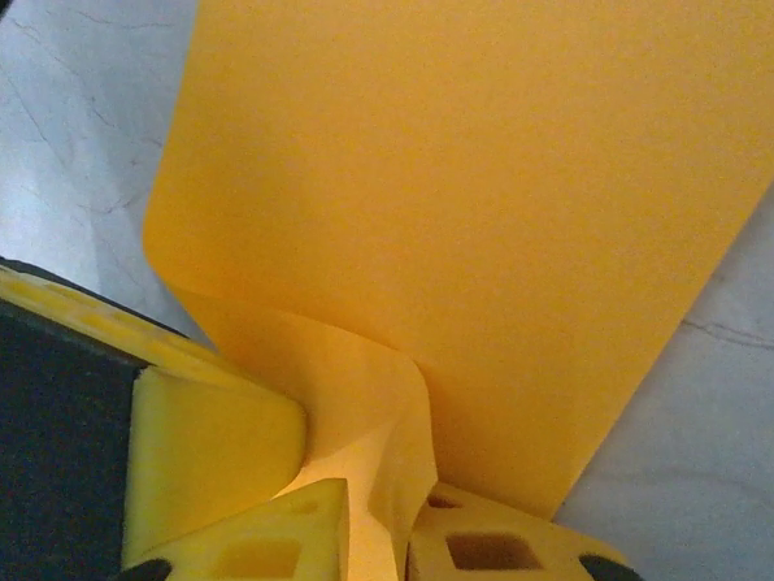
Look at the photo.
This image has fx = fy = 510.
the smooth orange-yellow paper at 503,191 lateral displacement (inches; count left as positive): -0.7
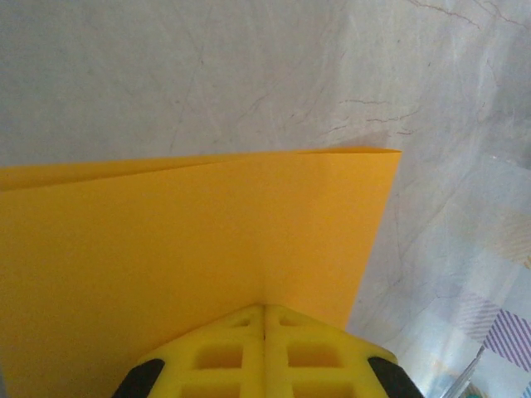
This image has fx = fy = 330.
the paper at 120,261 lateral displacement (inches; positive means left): +1.0
